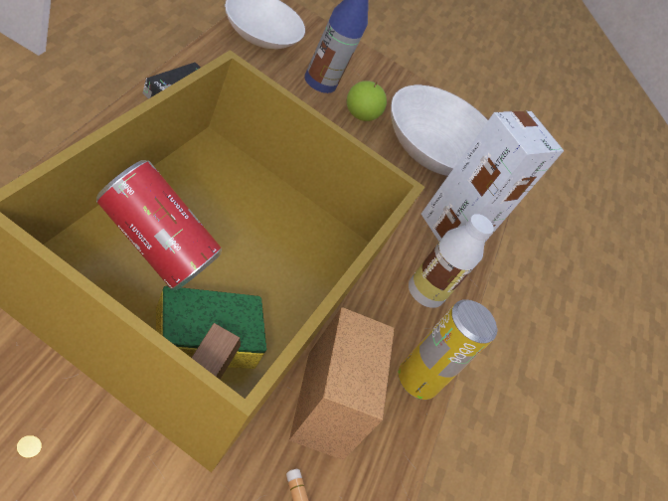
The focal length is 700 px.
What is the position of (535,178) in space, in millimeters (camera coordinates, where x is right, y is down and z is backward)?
(260, -93, -915)

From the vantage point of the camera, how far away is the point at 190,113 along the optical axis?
86.7 centimetres

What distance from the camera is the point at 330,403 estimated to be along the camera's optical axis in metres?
0.648

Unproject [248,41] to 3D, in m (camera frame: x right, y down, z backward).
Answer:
(-0.136, -0.331, -1.107)

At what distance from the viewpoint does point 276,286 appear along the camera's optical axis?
0.825 m

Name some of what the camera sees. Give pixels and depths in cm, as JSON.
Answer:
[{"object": "box", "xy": [344, 385], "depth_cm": 66.0}, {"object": "can", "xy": [158, 224], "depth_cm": 67.1}, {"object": "bottle", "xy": [450, 261], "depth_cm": 84.5}]

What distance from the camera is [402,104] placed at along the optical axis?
112.1 centimetres

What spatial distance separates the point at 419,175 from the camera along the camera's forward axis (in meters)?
1.075

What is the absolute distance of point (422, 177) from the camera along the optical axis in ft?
3.525

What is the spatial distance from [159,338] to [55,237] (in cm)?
24.0

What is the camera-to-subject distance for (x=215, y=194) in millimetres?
880

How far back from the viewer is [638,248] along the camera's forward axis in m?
2.674

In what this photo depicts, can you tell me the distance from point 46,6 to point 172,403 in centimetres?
171.5

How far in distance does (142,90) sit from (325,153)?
27.7 cm

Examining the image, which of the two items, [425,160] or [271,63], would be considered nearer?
[425,160]

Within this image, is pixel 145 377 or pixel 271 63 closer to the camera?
pixel 145 377

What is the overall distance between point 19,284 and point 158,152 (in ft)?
0.915
